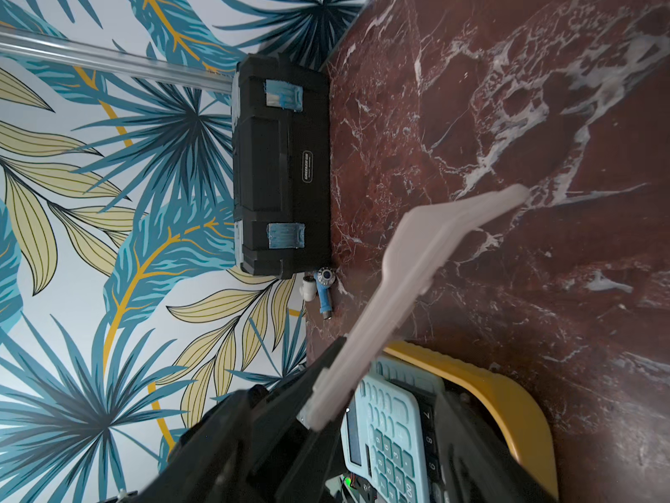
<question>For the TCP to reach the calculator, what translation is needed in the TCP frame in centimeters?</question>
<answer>Right: 4.8 centimetres; down: 20.1 centimetres; forward: 12.8 centimetres.</answer>
